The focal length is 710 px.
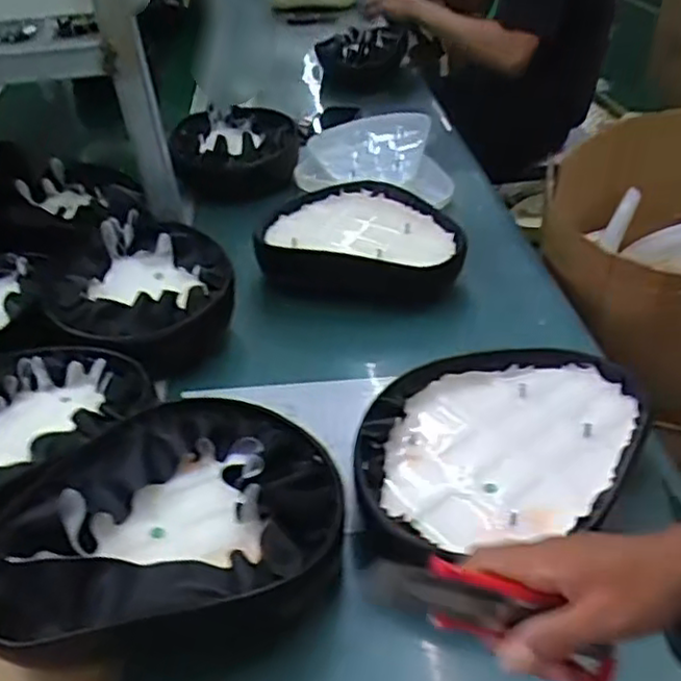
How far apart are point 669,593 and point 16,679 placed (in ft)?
1.448

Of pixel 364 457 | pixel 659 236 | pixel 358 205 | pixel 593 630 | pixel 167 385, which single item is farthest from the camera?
pixel 659 236

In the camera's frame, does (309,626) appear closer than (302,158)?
Yes

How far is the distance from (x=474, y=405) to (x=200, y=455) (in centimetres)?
25.8

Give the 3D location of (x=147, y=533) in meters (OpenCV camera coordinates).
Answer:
(-0.153, 0.153, 0.559)

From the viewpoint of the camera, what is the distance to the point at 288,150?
1200 mm

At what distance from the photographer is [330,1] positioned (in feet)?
7.652

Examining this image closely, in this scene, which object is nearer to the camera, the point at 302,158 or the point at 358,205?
the point at 358,205

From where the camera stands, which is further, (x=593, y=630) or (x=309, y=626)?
(x=309, y=626)

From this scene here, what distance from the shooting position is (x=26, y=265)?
913 mm

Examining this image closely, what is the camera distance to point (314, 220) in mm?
1031

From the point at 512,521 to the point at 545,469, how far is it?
63 millimetres

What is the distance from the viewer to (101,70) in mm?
913

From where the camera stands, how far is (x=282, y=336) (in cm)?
95.6

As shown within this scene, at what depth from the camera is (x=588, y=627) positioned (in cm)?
35.1

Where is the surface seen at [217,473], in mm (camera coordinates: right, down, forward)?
(-106, 114, 605)

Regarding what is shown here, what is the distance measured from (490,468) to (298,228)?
52.8cm

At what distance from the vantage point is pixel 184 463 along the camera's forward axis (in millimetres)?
609

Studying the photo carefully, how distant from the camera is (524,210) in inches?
104.57

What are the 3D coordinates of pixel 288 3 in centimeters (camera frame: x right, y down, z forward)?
(-18.0, -117.8, 246.6)

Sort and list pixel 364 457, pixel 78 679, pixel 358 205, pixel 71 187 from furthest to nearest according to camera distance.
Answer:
pixel 71 187 → pixel 358 205 → pixel 364 457 → pixel 78 679

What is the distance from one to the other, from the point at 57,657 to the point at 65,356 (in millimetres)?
336

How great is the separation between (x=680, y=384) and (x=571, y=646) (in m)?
0.632
